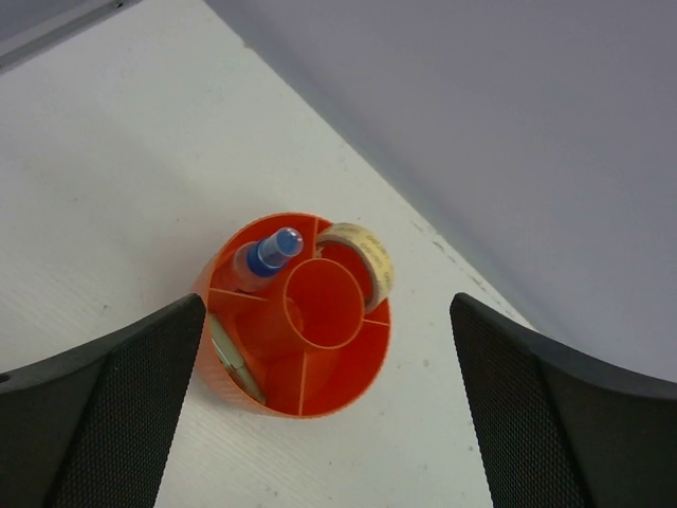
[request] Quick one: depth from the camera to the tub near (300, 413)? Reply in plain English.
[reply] From where the picture was taken, the tub near (300, 413) is about 27 cm away.
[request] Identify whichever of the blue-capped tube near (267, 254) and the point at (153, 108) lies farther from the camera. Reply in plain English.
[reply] Looking at the blue-capped tube near (267, 254) and the point at (153, 108), the one further back is the point at (153, 108).
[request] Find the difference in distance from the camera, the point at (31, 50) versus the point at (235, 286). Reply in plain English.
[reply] The depth of the point at (31, 50) exceeds that of the point at (235, 286) by 7 cm.
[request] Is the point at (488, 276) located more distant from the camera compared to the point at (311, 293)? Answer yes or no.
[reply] Yes
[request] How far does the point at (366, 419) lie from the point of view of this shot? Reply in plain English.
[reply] Measured from the camera, the point at (366, 419) is 40 cm away.
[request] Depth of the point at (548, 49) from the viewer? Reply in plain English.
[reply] Relative to the camera, the point at (548, 49) sits at a depth of 36 cm.
